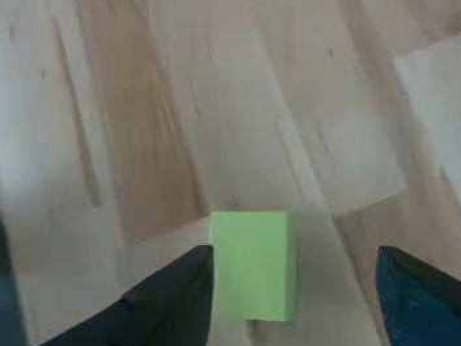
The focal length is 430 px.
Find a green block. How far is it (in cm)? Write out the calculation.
Pixel: (253, 236)
Edge pixels: (253, 212), (253, 319)
Apparent span = 319 - 212 = 107 px
Physical span ≈ 3.6 cm
Depth = focal length * physical span / apparent span = 430 * 3.6 / 107 = 14.5 cm
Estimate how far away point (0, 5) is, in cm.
22.1
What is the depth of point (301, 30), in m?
0.179
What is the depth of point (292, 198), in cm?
16.6
